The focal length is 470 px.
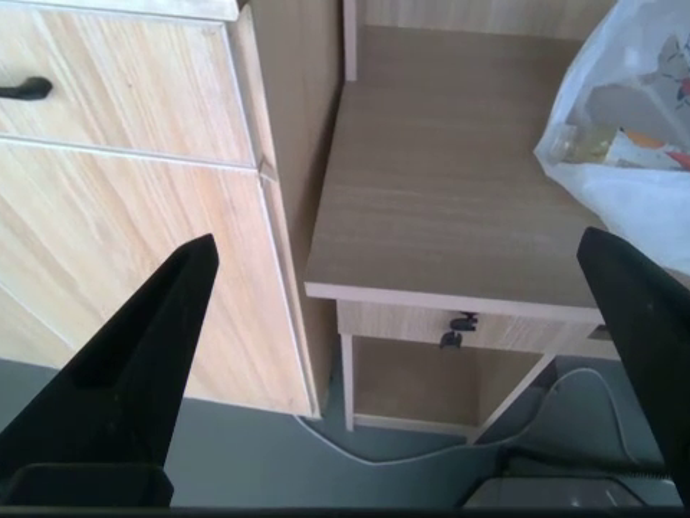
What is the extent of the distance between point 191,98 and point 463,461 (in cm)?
93.4

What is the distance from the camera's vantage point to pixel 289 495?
3.247 feet

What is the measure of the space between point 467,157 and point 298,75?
8.89 inches

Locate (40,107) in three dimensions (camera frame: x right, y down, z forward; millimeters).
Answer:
(-244, -122, 388)

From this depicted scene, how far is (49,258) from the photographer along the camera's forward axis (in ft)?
1.97

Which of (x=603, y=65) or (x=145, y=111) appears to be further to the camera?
(x=603, y=65)

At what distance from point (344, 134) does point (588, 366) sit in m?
0.89

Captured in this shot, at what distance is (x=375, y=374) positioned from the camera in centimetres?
101.0

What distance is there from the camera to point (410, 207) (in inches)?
20.49

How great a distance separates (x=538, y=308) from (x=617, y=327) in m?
0.37

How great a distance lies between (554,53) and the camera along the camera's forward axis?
0.69 m

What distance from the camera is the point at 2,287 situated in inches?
27.88

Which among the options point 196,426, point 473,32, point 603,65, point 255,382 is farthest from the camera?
point 196,426

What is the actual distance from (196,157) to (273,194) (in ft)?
0.26

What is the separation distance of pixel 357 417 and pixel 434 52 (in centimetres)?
69.8

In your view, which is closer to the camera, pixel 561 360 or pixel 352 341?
pixel 352 341

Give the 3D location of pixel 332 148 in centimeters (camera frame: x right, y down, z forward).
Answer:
(-1.6, -12.9, 57.1)

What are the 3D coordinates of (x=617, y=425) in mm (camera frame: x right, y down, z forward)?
(601, 368, 1051)

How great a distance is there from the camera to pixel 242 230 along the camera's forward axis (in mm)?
479

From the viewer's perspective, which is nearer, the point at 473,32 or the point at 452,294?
the point at 452,294

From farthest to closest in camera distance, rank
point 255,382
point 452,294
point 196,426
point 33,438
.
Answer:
1. point 196,426
2. point 255,382
3. point 452,294
4. point 33,438

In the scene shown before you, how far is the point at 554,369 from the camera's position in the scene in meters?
1.13

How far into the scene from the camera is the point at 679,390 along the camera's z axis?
0.09m
